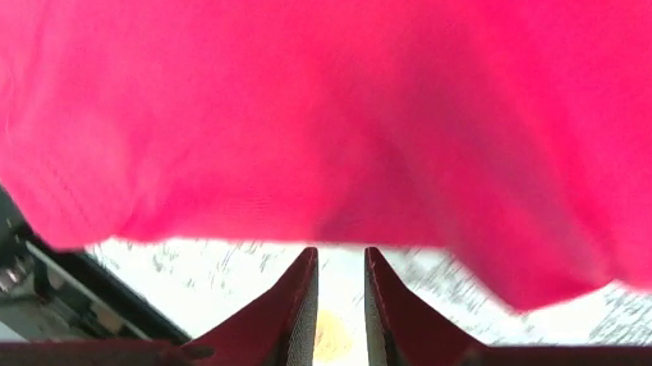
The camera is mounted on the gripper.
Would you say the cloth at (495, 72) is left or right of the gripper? right
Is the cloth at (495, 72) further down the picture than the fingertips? no
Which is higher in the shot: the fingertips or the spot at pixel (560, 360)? the fingertips
